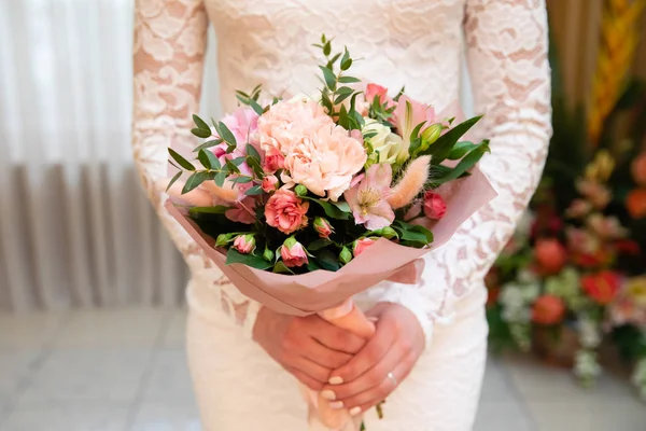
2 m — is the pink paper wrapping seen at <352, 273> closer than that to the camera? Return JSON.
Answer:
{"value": true}
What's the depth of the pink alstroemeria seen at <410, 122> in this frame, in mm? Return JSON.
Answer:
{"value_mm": 970}
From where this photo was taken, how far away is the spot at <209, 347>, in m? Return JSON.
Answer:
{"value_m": 1.245}
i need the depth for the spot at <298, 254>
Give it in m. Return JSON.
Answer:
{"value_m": 0.918}
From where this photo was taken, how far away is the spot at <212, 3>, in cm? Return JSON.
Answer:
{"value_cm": 119.4}
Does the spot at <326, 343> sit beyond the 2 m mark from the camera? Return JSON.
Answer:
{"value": false}
